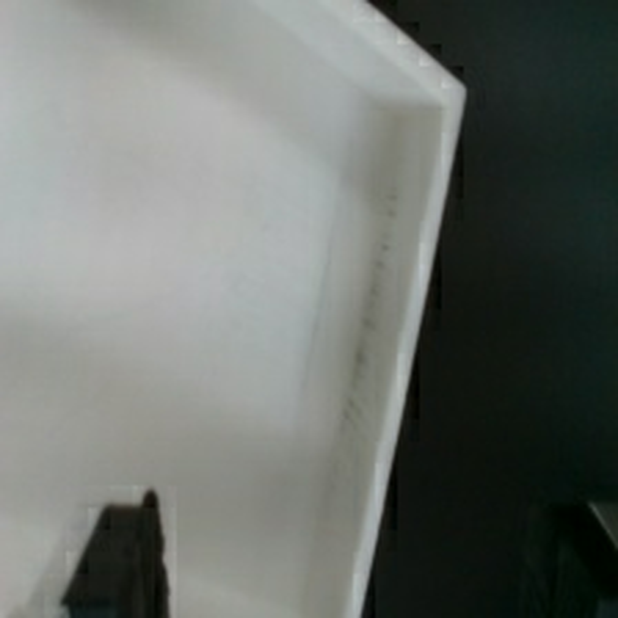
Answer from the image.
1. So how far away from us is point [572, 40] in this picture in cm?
Approximately 14.2 centimeters
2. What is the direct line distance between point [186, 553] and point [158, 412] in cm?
Approximately 2.6 centimeters
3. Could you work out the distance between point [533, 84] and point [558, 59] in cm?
Approximately 1.0 centimeters
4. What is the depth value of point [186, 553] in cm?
Approximately 13.1 centimeters
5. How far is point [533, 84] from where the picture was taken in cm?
Approximately 13.9 centimeters
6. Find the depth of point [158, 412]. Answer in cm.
Approximately 12.6 centimeters
